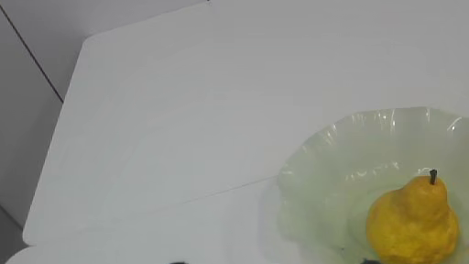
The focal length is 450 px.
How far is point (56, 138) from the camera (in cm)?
69.9
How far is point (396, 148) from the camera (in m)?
0.480
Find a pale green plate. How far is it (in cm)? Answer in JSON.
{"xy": [366, 155], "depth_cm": 48.3}
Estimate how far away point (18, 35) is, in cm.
94.4
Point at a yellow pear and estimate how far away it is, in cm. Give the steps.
Position in the image: (411, 224)
Endpoints: (373, 247), (451, 208)
Size in the image = sqrt((451 - 373)**2 + (247 - 208)**2) = 87 px
Physical size ~ 6.9 cm
Depth = focal length * physical size / size in the image = 450 * 6.9 / 87 = 35.7 cm
